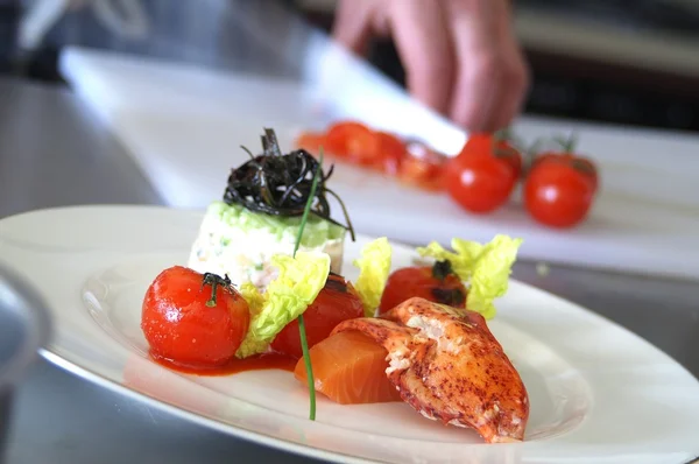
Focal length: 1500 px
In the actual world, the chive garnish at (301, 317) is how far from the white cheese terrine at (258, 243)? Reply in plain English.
That's roughly 76 mm.
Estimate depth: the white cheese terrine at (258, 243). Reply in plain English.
556 mm.
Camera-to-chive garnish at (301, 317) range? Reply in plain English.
486 mm from the camera.
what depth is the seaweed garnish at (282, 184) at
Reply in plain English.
Somewhere near 546 mm.
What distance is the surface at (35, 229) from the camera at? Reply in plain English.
Its depth is about 541 mm.
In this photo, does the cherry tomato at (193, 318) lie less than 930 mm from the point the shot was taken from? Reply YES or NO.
YES
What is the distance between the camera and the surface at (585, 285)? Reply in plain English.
Looks like 720 mm.
